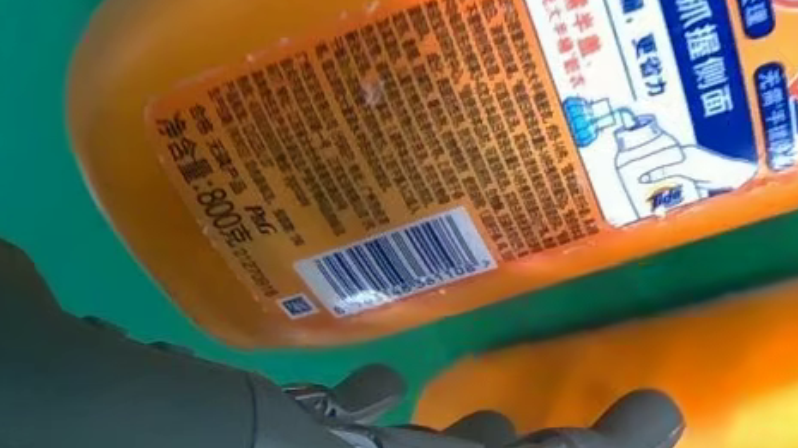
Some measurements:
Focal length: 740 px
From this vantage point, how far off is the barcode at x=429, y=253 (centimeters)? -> 13 centimeters
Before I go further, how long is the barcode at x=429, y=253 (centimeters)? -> 3 centimeters
